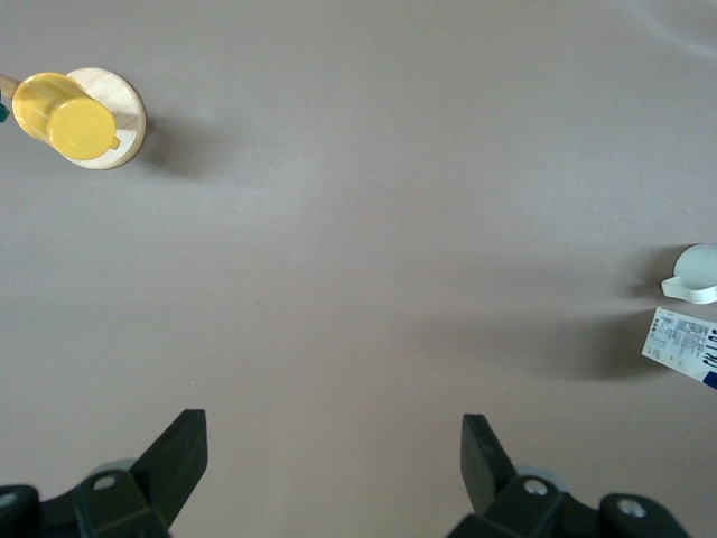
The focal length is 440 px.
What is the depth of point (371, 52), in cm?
56.8
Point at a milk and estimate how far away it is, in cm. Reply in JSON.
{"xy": [685, 343], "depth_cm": 53.8}
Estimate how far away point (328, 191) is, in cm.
59.0
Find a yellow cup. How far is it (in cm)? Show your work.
Location: (67, 113)
Edges: (45, 141), (87, 94)
Span in the image = sqrt((87 - 45)**2 + (141 - 94)**2) = 63 px
Real span ~ 6.3 cm
Depth = focal length * real span / span in the image = 440 * 6.3 / 63 = 44.0 cm
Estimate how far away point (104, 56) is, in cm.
57.5
